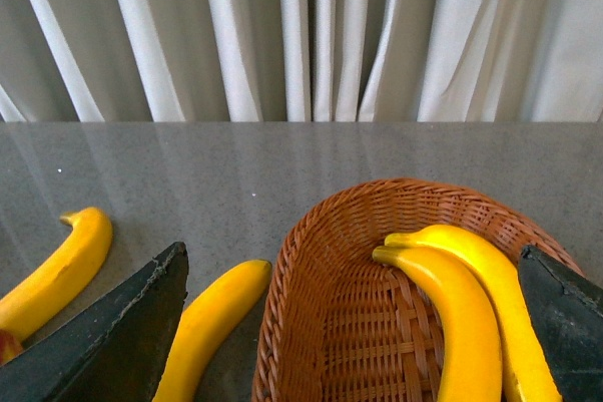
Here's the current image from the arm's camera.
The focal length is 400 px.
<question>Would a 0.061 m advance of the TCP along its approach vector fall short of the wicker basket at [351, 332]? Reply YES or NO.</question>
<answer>YES</answer>
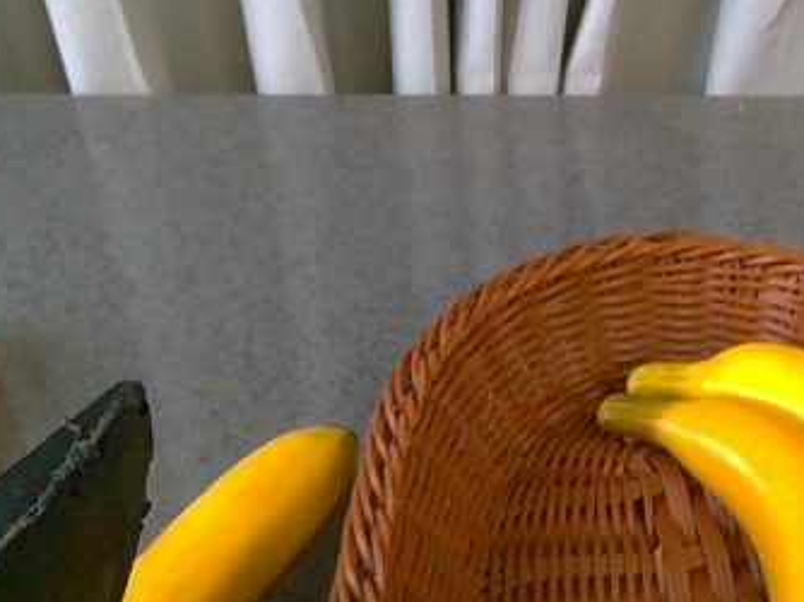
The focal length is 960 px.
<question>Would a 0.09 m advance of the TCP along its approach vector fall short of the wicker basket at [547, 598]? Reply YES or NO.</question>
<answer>YES</answer>
